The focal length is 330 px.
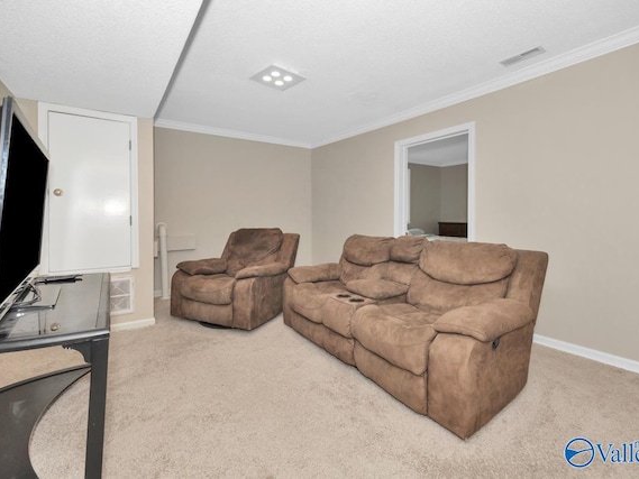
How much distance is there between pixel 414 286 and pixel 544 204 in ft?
4.39

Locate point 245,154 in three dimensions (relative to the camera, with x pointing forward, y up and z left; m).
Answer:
(5.03, 1.29, 1.12)

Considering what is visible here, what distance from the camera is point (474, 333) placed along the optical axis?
5.10 feet

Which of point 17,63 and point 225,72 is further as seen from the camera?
point 225,72

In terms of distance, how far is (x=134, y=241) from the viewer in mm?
3239

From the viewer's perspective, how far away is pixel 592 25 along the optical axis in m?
2.21

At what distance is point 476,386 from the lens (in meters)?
1.57

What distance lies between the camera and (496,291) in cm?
214

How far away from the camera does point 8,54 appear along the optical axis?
2119 millimetres

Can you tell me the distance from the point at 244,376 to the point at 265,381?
174 mm

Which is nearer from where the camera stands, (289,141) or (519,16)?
(519,16)

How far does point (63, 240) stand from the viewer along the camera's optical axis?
2.93 m

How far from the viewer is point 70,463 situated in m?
1.45

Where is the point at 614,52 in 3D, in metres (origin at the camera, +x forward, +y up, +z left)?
(2.39, 1.36, -2.14)

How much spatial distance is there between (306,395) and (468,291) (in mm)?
1286

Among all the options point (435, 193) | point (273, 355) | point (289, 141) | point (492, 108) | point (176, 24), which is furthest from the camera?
point (435, 193)

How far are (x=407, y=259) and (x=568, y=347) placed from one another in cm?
145

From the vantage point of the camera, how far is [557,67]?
267 centimetres

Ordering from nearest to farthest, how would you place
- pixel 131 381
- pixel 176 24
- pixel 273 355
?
pixel 176 24, pixel 131 381, pixel 273 355

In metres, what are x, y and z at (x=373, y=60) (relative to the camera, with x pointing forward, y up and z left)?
(2.67, 1.45, -0.44)

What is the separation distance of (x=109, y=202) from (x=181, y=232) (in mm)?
1452

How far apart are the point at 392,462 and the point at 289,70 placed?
2870 mm

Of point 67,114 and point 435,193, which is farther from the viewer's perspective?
point 435,193
